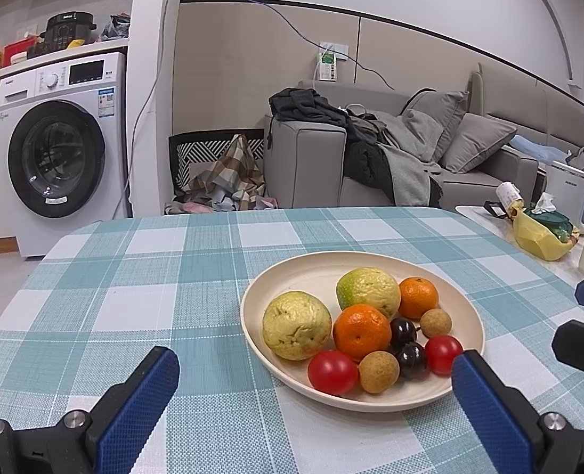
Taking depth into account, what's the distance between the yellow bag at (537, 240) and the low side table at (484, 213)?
Around 30.7 cm, point to point.
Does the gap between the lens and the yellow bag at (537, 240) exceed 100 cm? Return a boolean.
false
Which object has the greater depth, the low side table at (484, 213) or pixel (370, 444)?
That would be the low side table at (484, 213).
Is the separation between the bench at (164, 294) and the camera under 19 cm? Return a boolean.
false
